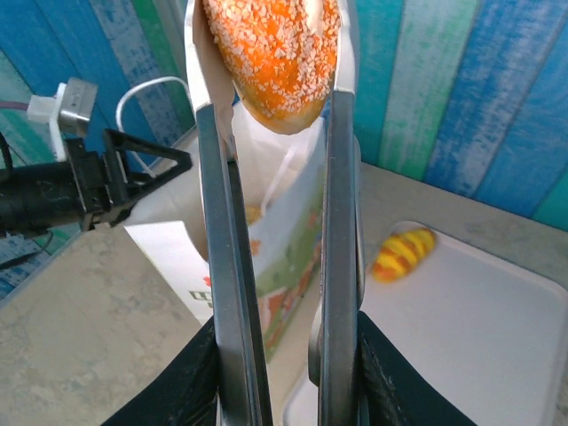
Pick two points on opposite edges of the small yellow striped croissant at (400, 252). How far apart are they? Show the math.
Physical size ~ 6.1 cm
Endpoints: (386, 238), (415, 267)
Apparent size = sqrt((415 - 386)**2 + (267 - 238)**2) = 41 px
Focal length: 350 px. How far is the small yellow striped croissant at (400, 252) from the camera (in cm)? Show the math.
Depth = focal length * physical size / apparent size = 350 * 6.1 / 41 = 52.1 cm
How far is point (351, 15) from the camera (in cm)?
12.3
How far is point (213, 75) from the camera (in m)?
0.126
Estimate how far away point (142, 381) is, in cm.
48.7
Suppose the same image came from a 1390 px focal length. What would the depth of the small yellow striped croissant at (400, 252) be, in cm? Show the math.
Depth = focal length * physical size / apparent size = 1390 * 6.1 / 41 = 206.8 cm
